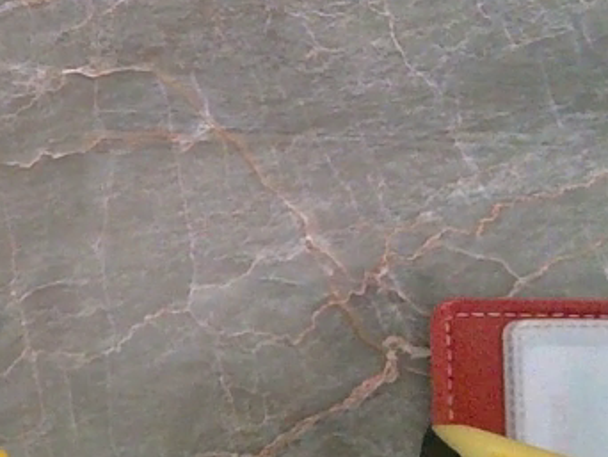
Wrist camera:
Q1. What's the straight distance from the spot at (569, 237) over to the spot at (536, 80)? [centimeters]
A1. 3.4 centimeters

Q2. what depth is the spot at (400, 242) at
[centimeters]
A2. 15.7 centimeters

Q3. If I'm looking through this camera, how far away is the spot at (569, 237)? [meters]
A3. 0.154 meters

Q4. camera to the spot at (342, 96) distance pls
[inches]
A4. 6.4 inches

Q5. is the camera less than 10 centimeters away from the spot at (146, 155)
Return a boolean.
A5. False

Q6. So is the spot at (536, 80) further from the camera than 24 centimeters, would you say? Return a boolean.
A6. False

